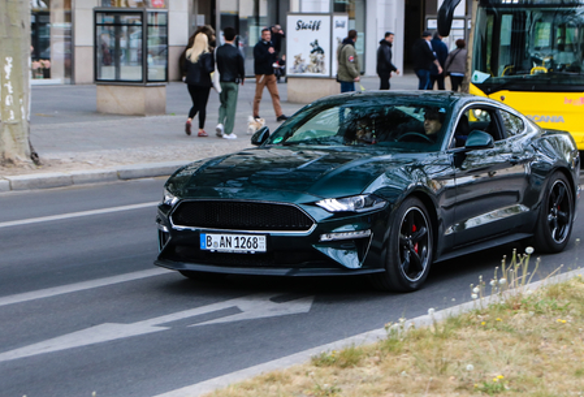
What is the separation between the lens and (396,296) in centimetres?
806

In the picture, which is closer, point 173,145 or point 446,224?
point 446,224

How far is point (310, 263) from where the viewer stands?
303 inches

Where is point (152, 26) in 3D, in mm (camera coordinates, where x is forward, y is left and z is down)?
(23731, 2783, -3435)

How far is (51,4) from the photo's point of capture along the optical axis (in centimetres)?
3135

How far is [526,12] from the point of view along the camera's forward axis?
1720 centimetres

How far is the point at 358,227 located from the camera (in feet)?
25.1

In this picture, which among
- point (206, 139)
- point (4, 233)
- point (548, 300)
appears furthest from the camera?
point (206, 139)

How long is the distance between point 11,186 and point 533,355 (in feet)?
31.3

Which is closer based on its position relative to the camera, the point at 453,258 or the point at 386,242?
the point at 386,242

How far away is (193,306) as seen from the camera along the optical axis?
776 cm

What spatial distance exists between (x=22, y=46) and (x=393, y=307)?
8893 mm

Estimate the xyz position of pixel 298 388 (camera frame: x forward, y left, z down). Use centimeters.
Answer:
(536, -3, 86)

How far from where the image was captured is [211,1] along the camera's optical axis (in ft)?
122

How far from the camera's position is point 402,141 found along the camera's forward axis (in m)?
8.79

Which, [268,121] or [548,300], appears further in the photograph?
[268,121]

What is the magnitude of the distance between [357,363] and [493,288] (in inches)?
107

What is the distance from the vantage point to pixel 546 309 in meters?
7.02

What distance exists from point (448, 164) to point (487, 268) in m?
1.14

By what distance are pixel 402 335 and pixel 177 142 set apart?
13174 mm

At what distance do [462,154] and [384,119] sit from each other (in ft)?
2.20

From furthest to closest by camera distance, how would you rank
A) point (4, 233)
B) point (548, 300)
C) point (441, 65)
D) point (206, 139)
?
point (441, 65) > point (206, 139) > point (4, 233) > point (548, 300)

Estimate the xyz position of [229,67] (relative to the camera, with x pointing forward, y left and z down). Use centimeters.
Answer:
(1990, 105, -221)
